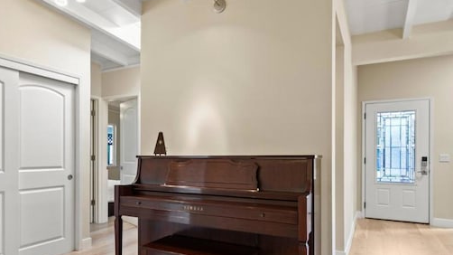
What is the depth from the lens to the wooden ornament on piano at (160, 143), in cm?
285.7
